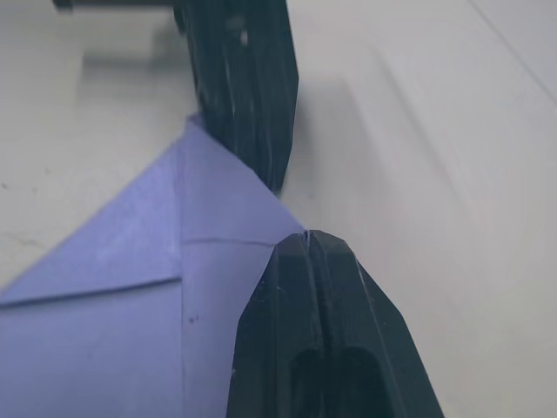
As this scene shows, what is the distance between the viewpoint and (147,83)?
0.441 feet

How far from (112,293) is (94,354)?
0.049 ft

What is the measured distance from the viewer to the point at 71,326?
8.3cm

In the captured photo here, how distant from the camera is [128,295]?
0.290 ft

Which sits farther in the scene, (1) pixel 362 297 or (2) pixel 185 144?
(2) pixel 185 144

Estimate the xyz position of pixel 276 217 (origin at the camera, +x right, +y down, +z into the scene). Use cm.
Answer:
(-0.1, 0.3, 10.8)

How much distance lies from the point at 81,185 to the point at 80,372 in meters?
0.054

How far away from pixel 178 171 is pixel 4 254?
0.051m

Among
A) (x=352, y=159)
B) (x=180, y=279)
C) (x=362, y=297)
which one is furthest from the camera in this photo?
(x=352, y=159)

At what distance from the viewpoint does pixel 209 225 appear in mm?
100

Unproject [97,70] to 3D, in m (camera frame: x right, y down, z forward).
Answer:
(-0.073, -0.055, 0.135)

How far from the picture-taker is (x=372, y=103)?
16.4 centimetres

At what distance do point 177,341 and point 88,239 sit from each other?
1.53 inches

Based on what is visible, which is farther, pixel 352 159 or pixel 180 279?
pixel 352 159

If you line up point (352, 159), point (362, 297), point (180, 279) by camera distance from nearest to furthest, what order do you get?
point (362, 297) < point (180, 279) < point (352, 159)

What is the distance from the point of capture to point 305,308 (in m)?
0.063

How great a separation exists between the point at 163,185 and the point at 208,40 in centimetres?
4.6

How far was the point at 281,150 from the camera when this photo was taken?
11.3 centimetres

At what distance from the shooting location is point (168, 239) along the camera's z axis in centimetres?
9.7

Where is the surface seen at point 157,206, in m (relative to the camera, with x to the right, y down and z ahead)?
(-0.037, 0.000, 0.102)

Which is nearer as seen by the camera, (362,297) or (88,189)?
(362,297)

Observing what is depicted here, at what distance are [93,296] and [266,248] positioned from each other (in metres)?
0.048

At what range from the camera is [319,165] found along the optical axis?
0.433ft
